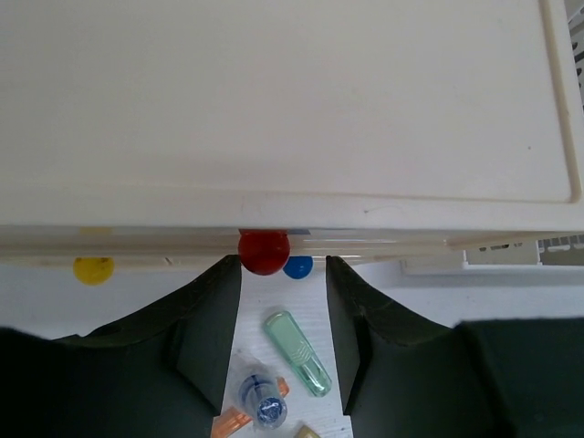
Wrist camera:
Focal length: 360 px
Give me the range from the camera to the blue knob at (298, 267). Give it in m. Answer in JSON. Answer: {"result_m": 0.213}
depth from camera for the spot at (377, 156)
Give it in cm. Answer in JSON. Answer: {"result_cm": 10.6}
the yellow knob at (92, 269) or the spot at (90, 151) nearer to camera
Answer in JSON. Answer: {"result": "spot at (90, 151)"}
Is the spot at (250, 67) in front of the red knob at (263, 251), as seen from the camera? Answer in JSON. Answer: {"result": true}
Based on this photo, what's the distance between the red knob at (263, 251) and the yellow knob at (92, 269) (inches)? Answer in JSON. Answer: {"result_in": 4.3}
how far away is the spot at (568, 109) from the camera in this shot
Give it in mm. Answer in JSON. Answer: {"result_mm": 130}
